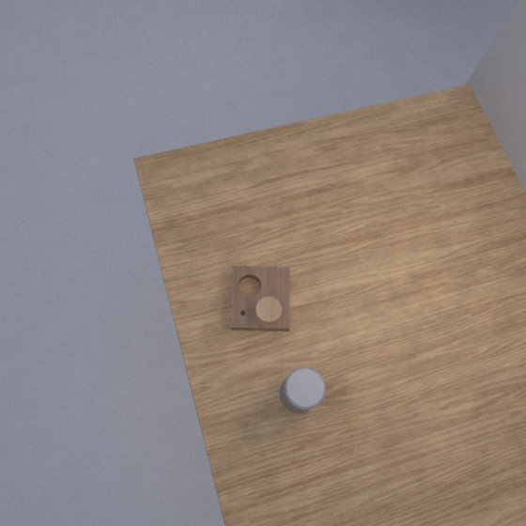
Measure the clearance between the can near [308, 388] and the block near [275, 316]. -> 9 centimetres
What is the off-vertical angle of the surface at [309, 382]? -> 90°
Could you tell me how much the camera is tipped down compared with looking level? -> 70°
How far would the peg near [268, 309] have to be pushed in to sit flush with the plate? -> 2 centimetres
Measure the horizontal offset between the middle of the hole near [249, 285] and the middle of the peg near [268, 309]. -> 7 centimetres
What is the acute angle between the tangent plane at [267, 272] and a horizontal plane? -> 0°
